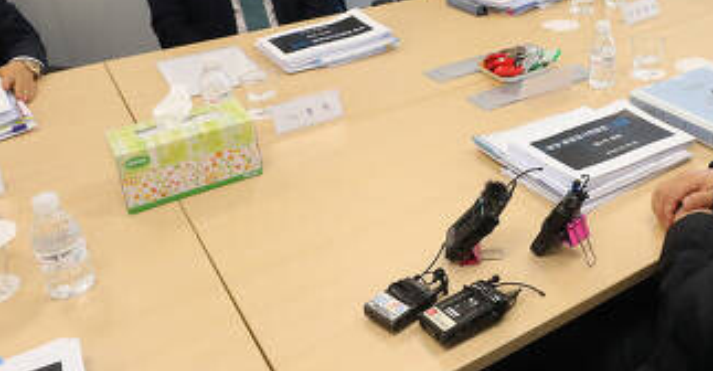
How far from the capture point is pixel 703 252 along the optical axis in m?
1.13

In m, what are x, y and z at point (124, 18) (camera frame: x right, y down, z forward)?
(-1.21, -0.90, 4.20)

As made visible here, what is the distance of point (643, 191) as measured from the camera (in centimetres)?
144

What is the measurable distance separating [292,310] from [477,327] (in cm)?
30

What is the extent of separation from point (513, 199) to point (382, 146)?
382 mm

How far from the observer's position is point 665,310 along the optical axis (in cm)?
110

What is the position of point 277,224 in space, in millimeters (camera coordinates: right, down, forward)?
(-145, 72, 1490)

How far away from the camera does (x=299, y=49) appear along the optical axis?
2260mm

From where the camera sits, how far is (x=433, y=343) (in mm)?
1137

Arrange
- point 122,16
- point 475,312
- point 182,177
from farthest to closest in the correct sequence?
1. point 122,16
2. point 182,177
3. point 475,312

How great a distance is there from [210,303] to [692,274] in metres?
0.77

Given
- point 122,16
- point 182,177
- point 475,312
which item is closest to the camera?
point 475,312

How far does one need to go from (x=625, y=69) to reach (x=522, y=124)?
47cm

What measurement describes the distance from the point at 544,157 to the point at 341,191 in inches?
16.6

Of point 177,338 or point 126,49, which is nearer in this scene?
point 177,338

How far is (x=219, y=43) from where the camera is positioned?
254 cm

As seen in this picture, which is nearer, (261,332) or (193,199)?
(261,332)

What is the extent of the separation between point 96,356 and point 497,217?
649 millimetres

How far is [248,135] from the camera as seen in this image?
1628 mm

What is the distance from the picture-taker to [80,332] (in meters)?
1.26

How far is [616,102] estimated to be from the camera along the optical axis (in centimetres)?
171

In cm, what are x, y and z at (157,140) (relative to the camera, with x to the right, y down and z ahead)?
(-39, -9, 157)
